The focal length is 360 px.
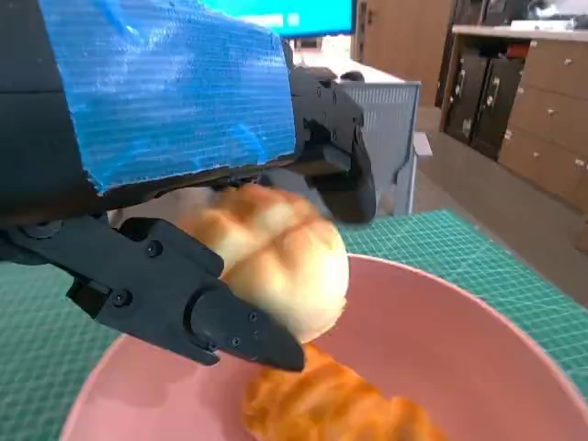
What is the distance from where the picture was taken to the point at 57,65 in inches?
2.09

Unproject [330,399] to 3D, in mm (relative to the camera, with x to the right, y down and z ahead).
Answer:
(18, 85, 173)

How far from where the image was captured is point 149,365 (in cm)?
17.3

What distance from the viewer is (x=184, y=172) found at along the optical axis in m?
0.070

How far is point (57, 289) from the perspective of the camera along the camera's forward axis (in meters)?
0.339

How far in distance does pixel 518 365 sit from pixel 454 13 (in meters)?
4.116

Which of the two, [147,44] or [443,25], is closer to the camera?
[147,44]

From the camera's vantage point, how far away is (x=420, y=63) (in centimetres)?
377.5

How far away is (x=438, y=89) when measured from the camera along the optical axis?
3.717 m

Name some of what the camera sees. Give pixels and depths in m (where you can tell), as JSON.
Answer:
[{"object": "orange bread", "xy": [335, 408], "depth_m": 0.170}, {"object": "roll", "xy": [280, 253]}, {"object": "bowl", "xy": [514, 353], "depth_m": 0.164}]

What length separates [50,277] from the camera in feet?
1.165

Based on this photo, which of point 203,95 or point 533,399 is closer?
point 203,95

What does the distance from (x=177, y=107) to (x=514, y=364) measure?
0.179 metres

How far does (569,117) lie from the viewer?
194.3 cm

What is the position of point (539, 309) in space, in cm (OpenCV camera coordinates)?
(21.9, 7.7, 31.6)

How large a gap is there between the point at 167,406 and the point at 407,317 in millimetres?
142

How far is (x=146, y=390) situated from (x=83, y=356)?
0.447ft

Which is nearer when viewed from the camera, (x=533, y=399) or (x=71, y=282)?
(x=533, y=399)
